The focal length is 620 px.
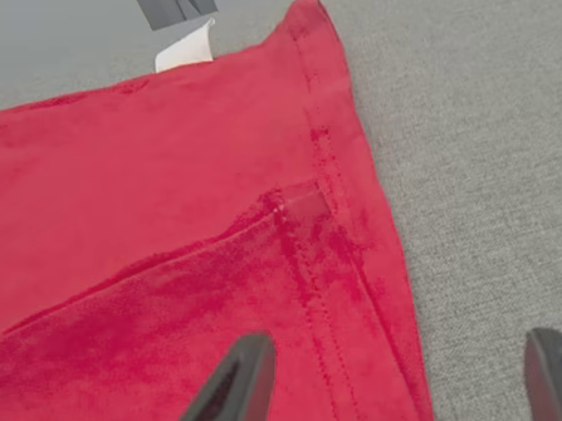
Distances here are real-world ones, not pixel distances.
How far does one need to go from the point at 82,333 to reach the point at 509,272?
11.2 cm

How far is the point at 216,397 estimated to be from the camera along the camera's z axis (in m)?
0.09

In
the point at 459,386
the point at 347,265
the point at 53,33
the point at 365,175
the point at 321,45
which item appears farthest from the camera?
the point at 53,33

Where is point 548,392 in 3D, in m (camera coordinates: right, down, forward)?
(0.038, 0.026, 0.081)

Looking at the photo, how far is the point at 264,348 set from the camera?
9.8cm

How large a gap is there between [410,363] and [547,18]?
17.7 centimetres

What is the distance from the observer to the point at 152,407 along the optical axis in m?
0.15

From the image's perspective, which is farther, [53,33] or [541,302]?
[53,33]

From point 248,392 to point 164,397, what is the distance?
0.229 feet

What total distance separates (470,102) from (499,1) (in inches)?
3.25

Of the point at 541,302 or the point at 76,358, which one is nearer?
the point at 541,302

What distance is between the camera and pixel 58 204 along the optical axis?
0.24 m

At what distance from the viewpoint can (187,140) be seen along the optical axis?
245 mm

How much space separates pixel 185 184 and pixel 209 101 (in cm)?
5.7

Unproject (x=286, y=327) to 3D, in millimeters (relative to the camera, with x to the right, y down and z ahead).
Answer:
(1, 29, 153)

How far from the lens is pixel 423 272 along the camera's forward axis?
16.2 cm

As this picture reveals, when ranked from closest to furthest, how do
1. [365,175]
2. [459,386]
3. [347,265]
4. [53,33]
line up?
[459,386] < [347,265] < [365,175] < [53,33]

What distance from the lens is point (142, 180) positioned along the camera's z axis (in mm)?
231

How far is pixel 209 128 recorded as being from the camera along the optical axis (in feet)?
0.81

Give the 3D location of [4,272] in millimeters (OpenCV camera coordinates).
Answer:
(-87, 20, 212)

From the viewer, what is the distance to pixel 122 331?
165mm

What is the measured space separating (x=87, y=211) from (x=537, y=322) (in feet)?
0.51
